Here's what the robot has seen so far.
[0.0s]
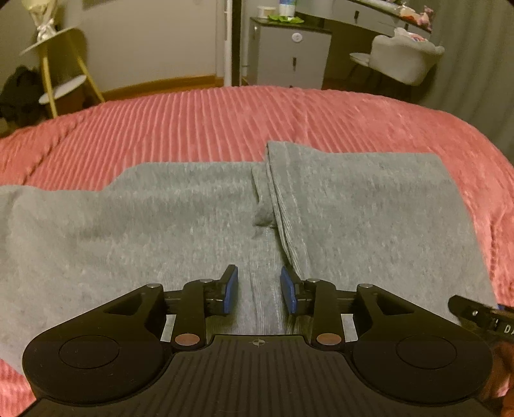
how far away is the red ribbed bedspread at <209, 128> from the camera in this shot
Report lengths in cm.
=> Approx. 32.3 centimeters.
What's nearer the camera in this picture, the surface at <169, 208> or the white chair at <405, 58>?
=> The surface at <169, 208>.
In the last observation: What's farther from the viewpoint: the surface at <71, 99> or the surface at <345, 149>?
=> The surface at <71, 99>.
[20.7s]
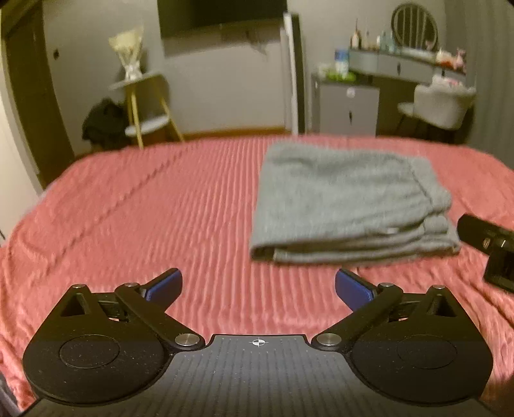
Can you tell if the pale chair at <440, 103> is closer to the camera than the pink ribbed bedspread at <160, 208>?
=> No.
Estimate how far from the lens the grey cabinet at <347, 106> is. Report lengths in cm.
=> Approx. 138.9 centimeters.
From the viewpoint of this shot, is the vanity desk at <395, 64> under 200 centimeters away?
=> Yes.
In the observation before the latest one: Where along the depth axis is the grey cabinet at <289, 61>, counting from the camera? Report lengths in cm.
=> Approx. 117.9 centimeters.
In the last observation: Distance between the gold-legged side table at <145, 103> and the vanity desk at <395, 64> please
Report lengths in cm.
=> Approx. 207.6 centimeters.
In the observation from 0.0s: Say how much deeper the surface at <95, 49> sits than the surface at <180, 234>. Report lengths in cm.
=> Approx. 97.4 centimeters.
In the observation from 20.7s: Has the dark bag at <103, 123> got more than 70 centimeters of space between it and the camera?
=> Yes.
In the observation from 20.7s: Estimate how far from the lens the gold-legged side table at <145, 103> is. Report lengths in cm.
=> Approx. 188.4 centimeters.
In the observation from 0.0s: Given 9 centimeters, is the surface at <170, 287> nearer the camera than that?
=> No.
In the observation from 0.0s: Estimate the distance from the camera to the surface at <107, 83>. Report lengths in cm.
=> Approx. 141.9 centimeters.
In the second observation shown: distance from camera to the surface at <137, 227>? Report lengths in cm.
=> Approx. 41.6 centimeters.
